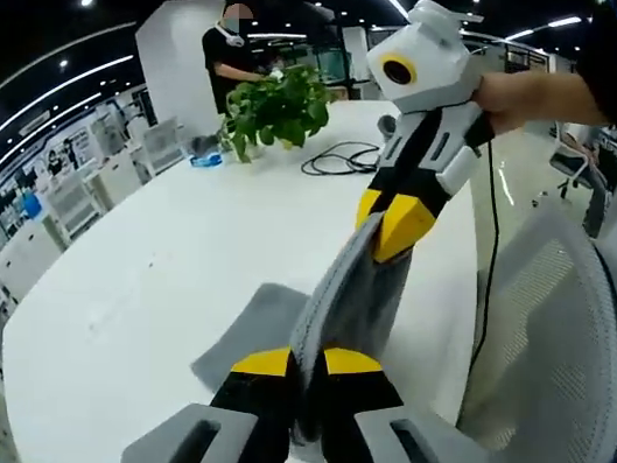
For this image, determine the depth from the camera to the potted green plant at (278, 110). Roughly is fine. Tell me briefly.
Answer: Roughly 0.64 m from the viewpoint.
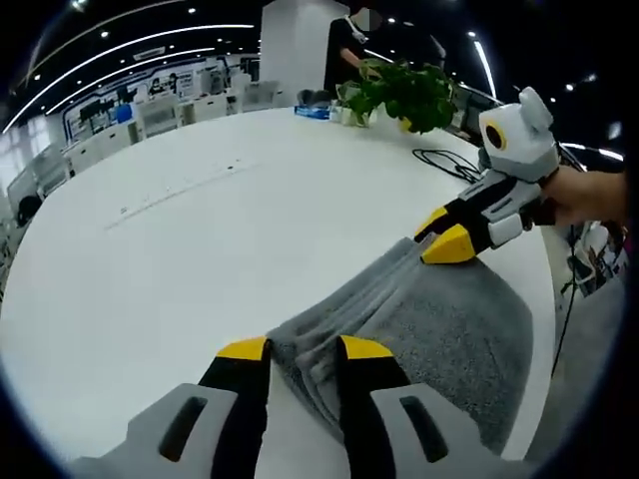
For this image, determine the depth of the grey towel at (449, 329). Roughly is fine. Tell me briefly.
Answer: Roughly 0.12 m from the viewpoint.
